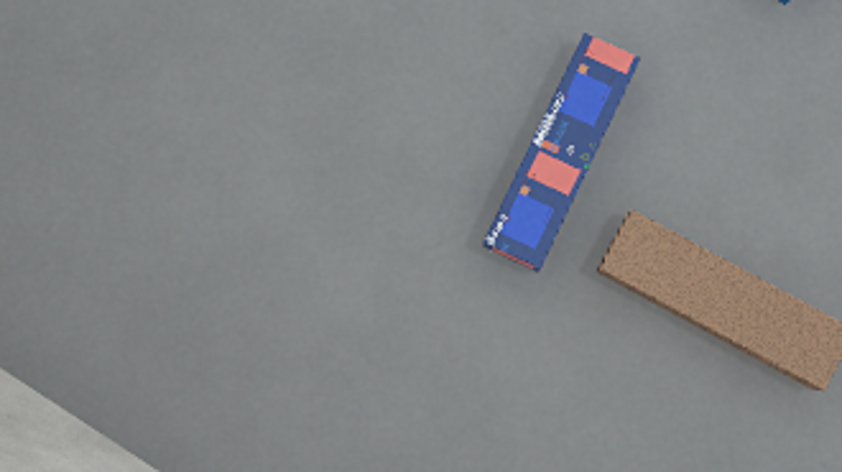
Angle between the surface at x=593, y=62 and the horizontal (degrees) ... 0°
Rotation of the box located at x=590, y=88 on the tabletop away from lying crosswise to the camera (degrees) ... 64°
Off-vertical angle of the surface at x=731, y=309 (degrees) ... 90°
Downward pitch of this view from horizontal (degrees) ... 80°
